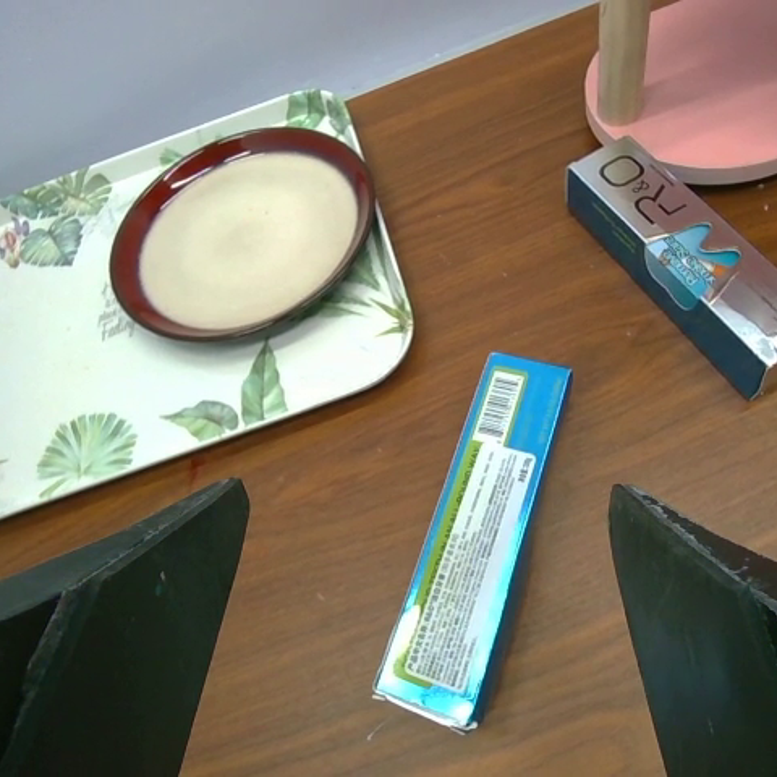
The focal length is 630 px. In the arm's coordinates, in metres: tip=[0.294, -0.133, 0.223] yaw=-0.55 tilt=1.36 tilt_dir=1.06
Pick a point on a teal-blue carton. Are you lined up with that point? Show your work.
Teal-blue carton: pixel (447, 643)
Spot straight below the gripper: (521, 632)
Offset right in the image ≈ -0.031 m
Offset up in the image ≈ -0.009 m
Image right, in the arm's axes = (cos(yaw), sin(yaw)) = (cos(-0.55), sin(-0.55)) = (0.853, -0.523)
Image up, in the arm's axes = (-sin(yaw), cos(yaw)) = (0.523, 0.853)
Move = offset right * image right + offset up * image up = -0.031 * (0.853, -0.523) + (-0.009) * (0.523, 0.853) = (-0.031, 0.009) m
Target = tip + move = (0.294, -0.133) + (-0.031, 0.009) = (0.263, -0.124) m
Length of the move = sqrt((-0.031)^2 + 0.009^2) = 0.032 m
Lined up (within 0.02 m)? 0.032 >= 0.02, so no
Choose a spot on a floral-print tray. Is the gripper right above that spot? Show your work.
Floral-print tray: pixel (59, 397)
Spot straight below the gripper: (521, 632)
Offset right in the image ≈ -0.319 m
Offset up in the image ≈ 0.167 m
Image right, in the arm's axes = (cos(yaw), sin(yaw)) = (cos(-0.55), sin(-0.55)) = (0.853, -0.523)
Image up, in the arm's axes = (-sin(yaw), cos(yaw)) = (0.523, 0.853)
Move = offset right * image right + offset up * image up = -0.319 * (0.853, -0.523) + 0.167 * (0.523, 0.853) = (-0.185, 0.309) m
Target = tip + move = (0.294, -0.133) + (-0.185, 0.309) = (0.109, 0.176) m
Length of the move = sqrt((-0.185)^2 + 0.309^2) = 0.360 m
Lined up (within 0.02 m)? 0.360 >= 0.02, so no
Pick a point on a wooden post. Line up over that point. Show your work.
Wooden post: pixel (628, 73)
Spot straight below the gripper: (521, 632)
Offset right in the image ≈ 0.097 m
Offset up in the image ≈ 0.329 m
Image right, in the arm's axes = (cos(yaw), sin(yaw)) = (cos(-0.55), sin(-0.55)) = (0.853, -0.523)
Image up, in the arm's axes = (-sin(yaw), cos(yaw)) = (0.523, 0.853)
Move = offset right * image right + offset up * image up = 0.097 * (0.853, -0.523) + 0.329 * (0.523, 0.853) = (0.255, 0.230) m
Target = tip + move = (0.294, -0.133) + (0.255, 0.230) = (0.549, 0.097) m
Length of the move = sqrt(0.255^2 + 0.230^2) = 0.343 m
Already lined up (within 0.02 m)? 0.343 >= 0.02, so no
